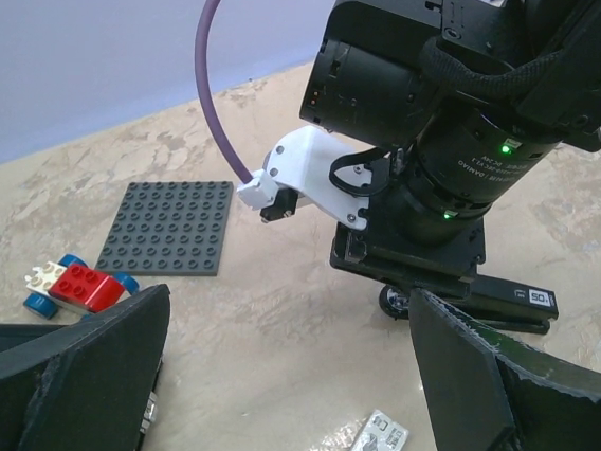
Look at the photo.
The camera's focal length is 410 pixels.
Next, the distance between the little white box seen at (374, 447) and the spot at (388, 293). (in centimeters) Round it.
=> around 13 cm
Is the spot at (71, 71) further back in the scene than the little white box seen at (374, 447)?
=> yes
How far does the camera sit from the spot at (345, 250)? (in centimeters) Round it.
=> around 26 cm
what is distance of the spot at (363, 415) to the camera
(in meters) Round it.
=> around 0.33 m
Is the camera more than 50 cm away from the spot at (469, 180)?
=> no
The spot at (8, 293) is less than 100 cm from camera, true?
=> yes
